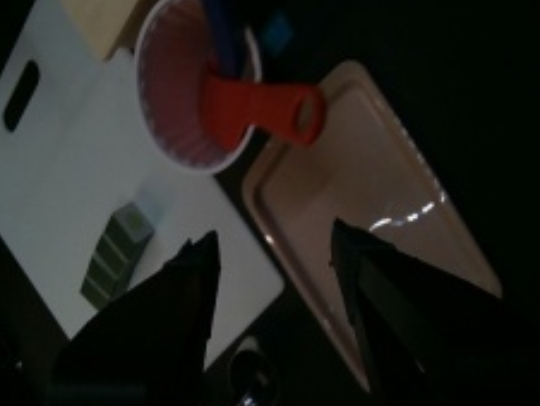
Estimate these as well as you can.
- Before the grasp: does the dark green sushi roll fit within a 7 cm grip aperture? Reply YES or NO.
- YES
- What's the camera's distance to the pink tray (cm)?
- approx. 34.3 cm
- The red cup — depth (cm)?
- approx. 28.9 cm
